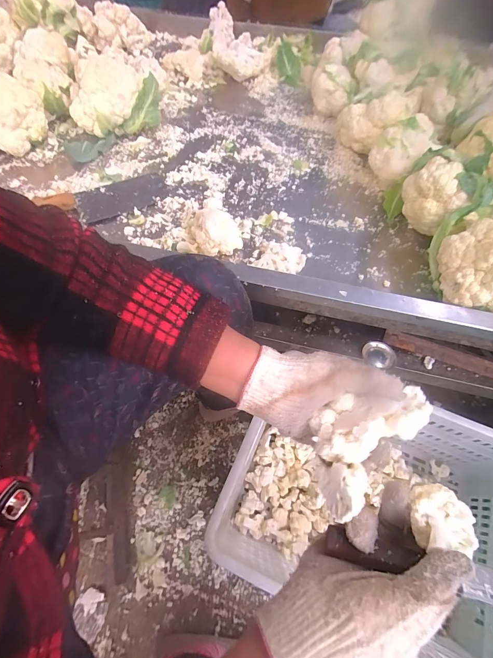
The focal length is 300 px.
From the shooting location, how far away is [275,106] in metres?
0.834

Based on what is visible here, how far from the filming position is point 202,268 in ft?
1.191

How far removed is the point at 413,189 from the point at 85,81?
69.2 cm

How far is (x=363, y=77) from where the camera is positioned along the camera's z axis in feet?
2.446

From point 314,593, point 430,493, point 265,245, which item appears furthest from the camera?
point 265,245

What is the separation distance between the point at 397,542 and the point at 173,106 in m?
1.013

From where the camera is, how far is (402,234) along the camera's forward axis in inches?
22.88

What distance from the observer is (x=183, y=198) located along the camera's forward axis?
621 mm

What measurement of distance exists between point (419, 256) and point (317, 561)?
517 millimetres

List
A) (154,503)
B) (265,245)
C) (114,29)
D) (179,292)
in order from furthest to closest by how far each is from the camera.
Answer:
(114,29)
(154,503)
(265,245)
(179,292)

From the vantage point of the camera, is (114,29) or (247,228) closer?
(247,228)

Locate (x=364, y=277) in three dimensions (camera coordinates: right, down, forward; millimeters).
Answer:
(205, -91, 519)

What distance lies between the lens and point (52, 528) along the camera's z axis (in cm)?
28.7

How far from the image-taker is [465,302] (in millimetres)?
428

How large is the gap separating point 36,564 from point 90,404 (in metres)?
0.148

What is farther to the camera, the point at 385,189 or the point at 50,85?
the point at 50,85

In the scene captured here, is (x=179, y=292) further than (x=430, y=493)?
Yes

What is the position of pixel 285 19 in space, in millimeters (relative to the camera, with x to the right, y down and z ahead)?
(133, -1045, 1012)

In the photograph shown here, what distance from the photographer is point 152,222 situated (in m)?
0.586

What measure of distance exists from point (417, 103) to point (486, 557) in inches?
38.83

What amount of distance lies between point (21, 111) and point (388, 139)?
753mm

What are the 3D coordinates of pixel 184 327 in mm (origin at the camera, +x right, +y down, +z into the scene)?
(-58, -2, 287)

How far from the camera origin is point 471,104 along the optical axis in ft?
2.163
